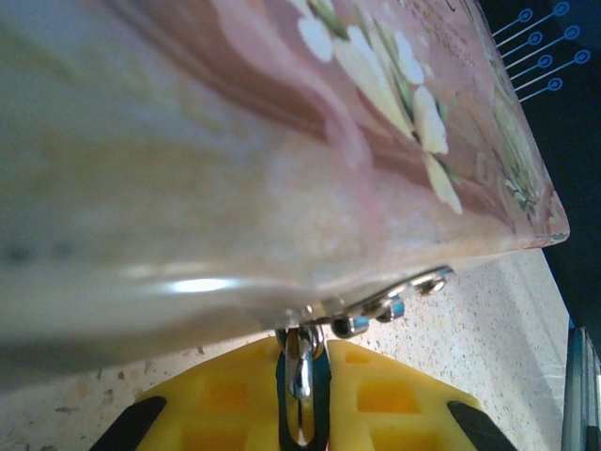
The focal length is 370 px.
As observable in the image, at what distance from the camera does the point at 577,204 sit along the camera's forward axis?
54.4 cm

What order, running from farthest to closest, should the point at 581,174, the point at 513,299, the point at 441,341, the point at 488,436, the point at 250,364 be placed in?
the point at 581,174 → the point at 513,299 → the point at 441,341 → the point at 250,364 → the point at 488,436

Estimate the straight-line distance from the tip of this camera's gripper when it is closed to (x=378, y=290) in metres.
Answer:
0.04

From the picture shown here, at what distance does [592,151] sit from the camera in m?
0.52

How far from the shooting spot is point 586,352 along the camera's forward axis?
52.9cm

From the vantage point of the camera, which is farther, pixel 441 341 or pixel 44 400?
pixel 441 341

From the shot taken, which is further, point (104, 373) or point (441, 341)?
point (441, 341)

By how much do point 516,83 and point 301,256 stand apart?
64.6cm

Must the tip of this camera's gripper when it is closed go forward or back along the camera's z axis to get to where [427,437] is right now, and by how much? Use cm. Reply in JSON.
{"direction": "back", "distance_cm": 3.6}

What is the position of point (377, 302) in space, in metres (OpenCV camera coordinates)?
(0.014, 0.014, 0.066)

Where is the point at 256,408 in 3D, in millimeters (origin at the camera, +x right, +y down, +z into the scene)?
(-7, 31, 61)

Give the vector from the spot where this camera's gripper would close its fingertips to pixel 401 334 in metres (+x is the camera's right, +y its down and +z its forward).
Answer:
(0.051, 0.022, 0.095)

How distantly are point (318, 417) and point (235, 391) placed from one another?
1.6cm

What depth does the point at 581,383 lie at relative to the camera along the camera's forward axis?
45.2 cm

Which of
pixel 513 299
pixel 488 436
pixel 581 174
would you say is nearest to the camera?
pixel 488 436

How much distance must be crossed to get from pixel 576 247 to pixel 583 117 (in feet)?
0.63

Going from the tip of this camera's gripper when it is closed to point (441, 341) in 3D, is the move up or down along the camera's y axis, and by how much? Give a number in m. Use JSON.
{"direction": "down", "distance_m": 0.036}

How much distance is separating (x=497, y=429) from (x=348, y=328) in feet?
0.09

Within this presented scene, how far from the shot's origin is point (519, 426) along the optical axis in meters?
0.26

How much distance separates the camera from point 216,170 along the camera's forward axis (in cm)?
4.7

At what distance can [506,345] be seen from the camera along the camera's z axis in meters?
0.30

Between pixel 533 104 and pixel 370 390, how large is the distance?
24.76 inches

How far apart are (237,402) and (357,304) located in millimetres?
27

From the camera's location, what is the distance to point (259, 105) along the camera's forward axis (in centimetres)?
5.3

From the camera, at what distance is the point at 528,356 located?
0.33m

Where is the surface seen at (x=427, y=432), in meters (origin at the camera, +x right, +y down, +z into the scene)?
(0.020, 0.033, 0.057)

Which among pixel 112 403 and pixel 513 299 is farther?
pixel 513 299
